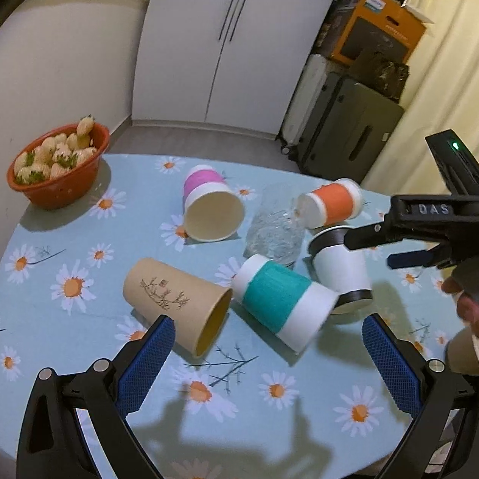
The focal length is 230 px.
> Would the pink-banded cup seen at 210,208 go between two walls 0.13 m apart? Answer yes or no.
yes
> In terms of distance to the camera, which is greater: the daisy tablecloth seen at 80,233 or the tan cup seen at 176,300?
the daisy tablecloth
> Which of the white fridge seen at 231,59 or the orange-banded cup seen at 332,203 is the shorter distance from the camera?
the orange-banded cup
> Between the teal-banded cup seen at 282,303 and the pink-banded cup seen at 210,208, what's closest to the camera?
the teal-banded cup
